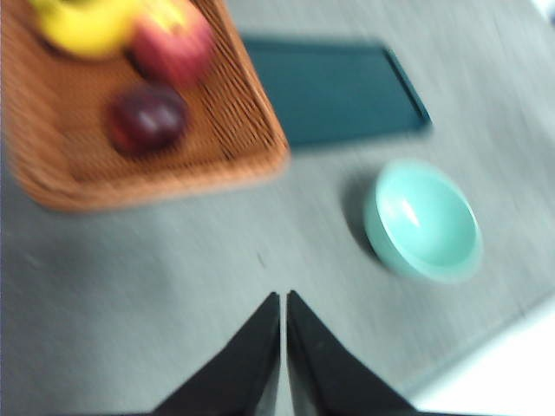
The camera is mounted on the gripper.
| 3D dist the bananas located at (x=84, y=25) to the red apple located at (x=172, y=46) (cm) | 6.9 |
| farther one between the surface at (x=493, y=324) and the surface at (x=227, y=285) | surface at (x=493, y=324) |
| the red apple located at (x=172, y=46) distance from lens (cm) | 32.4 |
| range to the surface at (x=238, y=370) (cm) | 7.9 |
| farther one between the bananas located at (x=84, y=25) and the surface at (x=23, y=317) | bananas located at (x=84, y=25) |
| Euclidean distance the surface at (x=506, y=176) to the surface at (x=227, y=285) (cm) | 44.3 |
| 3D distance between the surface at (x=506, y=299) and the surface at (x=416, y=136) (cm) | 22.3 |
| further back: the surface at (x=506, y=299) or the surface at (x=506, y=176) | surface at (x=506, y=176) |
